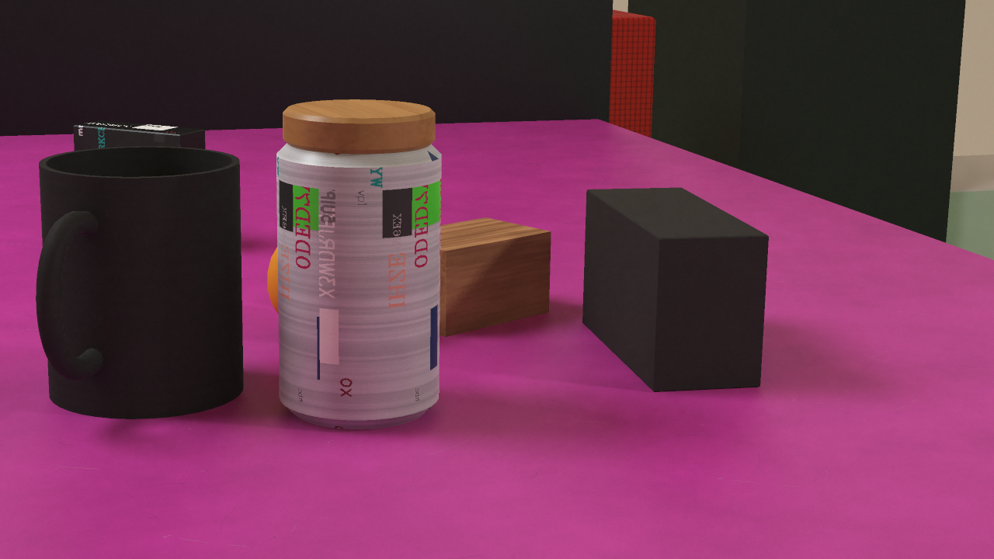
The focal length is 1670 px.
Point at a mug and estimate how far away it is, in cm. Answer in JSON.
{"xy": [140, 280], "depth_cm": 71.9}
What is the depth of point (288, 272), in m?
0.717
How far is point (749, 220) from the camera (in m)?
1.199
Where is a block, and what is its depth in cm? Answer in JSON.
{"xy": [491, 274], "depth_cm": 89.2}
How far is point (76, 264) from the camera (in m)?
0.722
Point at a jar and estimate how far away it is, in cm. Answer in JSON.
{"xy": [359, 262], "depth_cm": 70.2}
